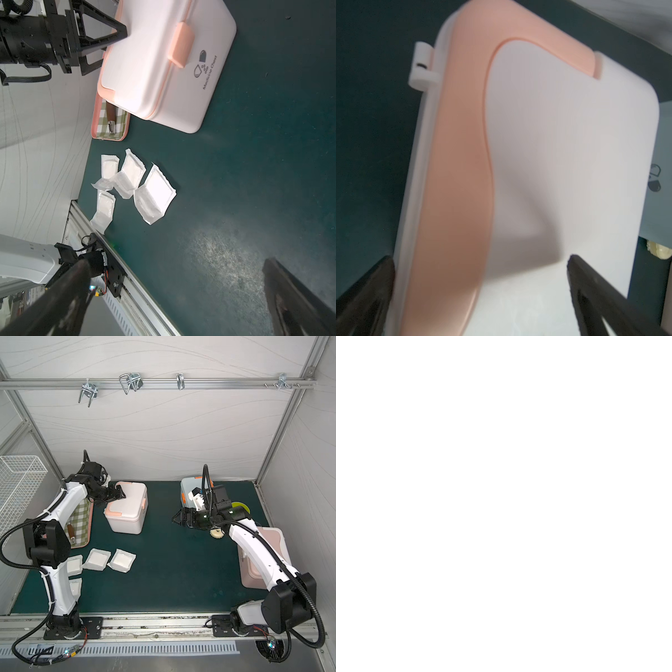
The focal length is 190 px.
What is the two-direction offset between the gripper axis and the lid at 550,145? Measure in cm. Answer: right 3.5 / up 5.2
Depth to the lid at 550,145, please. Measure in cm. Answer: 9.5
